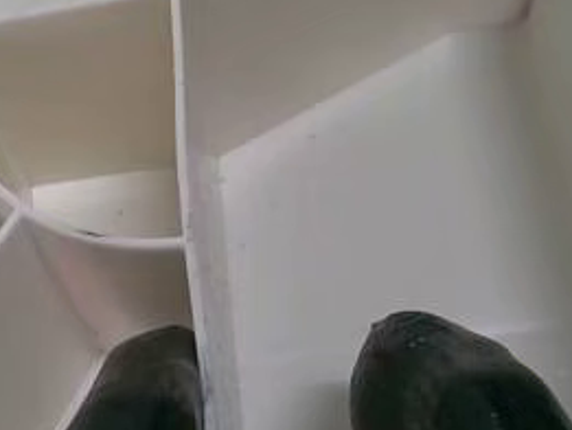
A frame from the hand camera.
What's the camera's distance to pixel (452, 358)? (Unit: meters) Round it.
around 0.08 m
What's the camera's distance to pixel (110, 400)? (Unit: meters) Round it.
around 0.07 m
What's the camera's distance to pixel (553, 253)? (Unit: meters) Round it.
around 0.13 m
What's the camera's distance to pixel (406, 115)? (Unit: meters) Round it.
around 0.14 m
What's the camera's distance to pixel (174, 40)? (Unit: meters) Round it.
around 0.13 m
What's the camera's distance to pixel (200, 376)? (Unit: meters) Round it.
around 0.09 m
